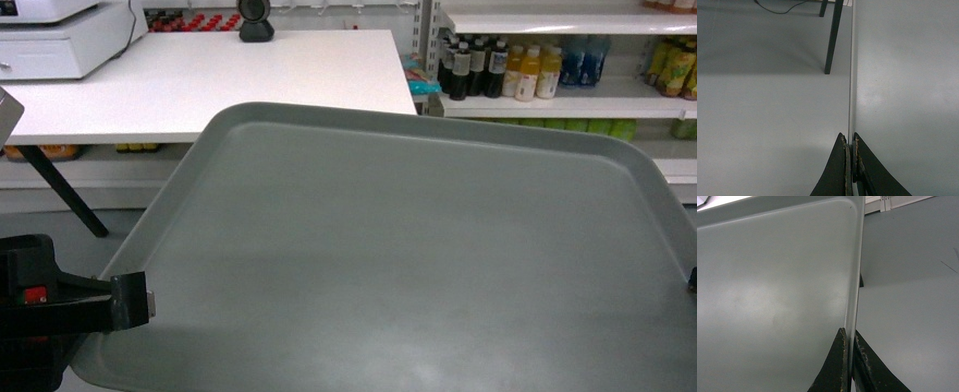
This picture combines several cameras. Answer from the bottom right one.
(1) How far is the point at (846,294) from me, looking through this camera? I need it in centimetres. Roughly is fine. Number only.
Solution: 11
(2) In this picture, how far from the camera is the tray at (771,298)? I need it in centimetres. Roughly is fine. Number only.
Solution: 13
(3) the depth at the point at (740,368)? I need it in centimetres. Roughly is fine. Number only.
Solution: 12
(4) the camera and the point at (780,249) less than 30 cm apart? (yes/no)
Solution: yes
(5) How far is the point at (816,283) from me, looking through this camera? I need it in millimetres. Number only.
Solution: 125
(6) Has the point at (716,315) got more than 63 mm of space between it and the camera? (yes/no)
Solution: yes
